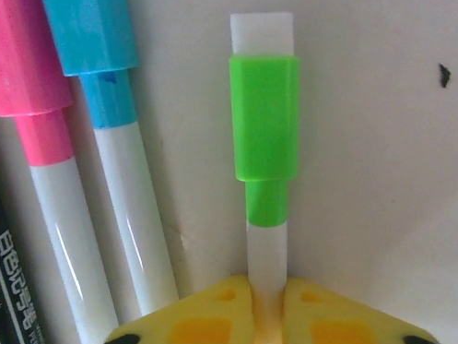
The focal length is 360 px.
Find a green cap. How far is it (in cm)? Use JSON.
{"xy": [264, 82], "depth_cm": 6.7}
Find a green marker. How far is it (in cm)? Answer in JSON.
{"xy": [264, 64], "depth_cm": 6.6}
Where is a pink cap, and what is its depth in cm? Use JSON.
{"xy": [16, 51], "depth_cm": 6.5}
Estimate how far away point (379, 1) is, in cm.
7.1
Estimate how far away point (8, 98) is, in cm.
6.8
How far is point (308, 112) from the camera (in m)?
0.078
